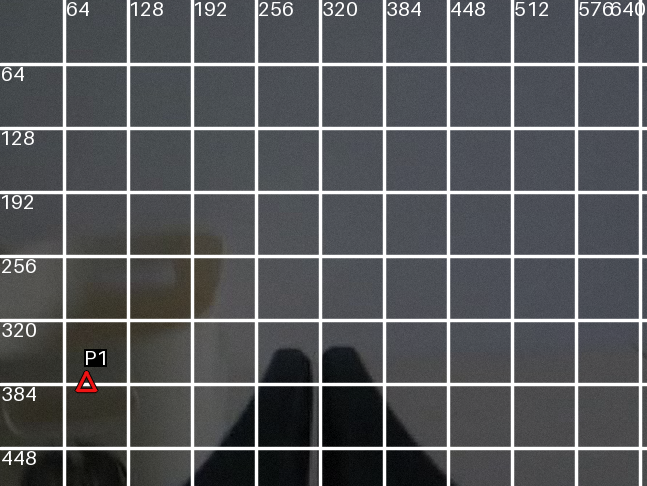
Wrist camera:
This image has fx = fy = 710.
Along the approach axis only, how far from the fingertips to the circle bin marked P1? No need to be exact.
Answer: 27 centimeters
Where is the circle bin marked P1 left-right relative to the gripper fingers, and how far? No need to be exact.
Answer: Left 14 centimeters
